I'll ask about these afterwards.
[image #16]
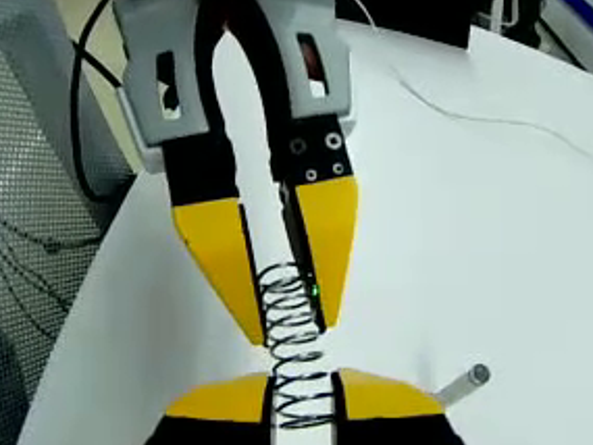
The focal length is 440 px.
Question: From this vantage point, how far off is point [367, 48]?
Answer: 53.4 centimetres

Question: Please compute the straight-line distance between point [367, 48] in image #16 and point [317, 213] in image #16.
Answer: 45.9 centimetres

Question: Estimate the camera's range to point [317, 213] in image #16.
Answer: 14.2 centimetres

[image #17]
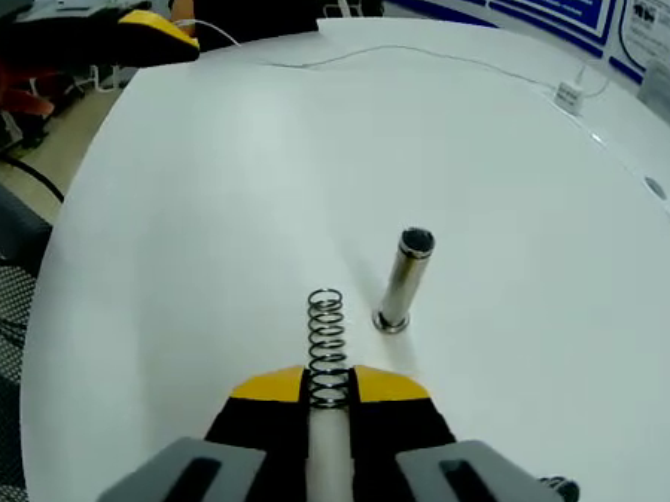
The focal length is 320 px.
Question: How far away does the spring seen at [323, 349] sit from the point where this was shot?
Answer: 13.3 centimetres

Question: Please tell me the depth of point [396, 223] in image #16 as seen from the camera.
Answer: 33.6 centimetres

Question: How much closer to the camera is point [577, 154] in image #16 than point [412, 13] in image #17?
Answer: 246.6 centimetres

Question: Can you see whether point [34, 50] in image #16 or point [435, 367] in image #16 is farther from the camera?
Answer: point [435, 367] in image #16

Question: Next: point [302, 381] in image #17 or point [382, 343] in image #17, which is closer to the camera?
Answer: point [302, 381] in image #17

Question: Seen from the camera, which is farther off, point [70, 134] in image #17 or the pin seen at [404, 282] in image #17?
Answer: point [70, 134] in image #17

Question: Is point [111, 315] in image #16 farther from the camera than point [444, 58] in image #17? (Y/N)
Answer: N

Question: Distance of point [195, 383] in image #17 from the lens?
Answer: 12.1 centimetres

